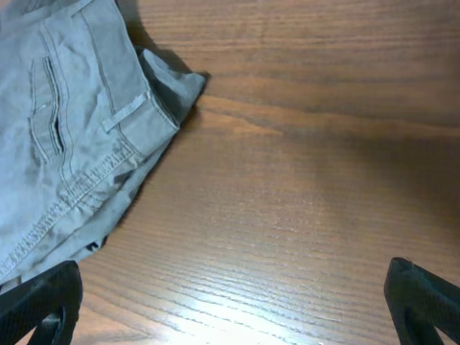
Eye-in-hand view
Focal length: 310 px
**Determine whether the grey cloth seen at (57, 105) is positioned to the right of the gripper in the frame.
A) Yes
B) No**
B

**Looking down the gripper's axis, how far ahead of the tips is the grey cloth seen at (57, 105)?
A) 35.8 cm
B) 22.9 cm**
B

